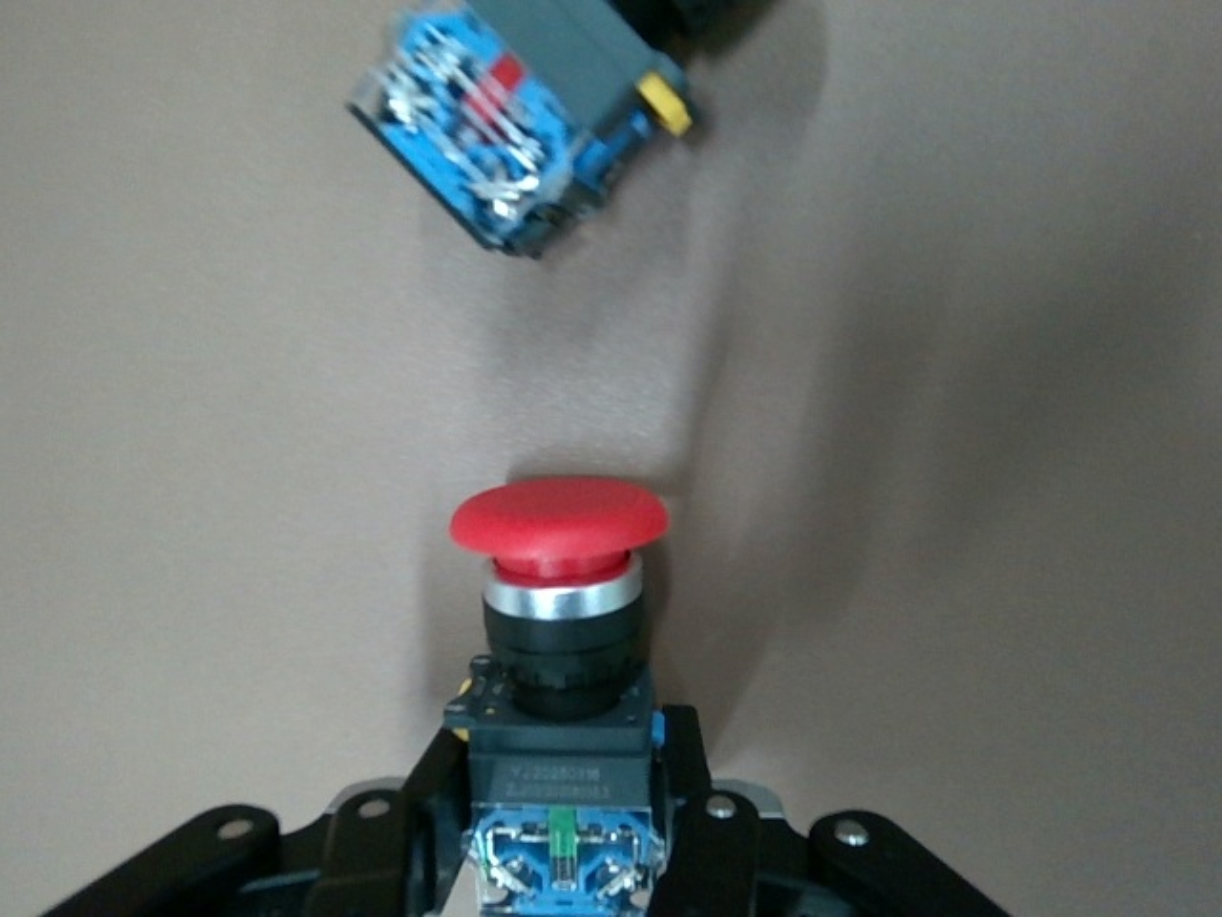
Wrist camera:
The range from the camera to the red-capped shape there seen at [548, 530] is 12.4 centimetres.
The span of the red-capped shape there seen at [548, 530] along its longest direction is 3.8 centimetres.
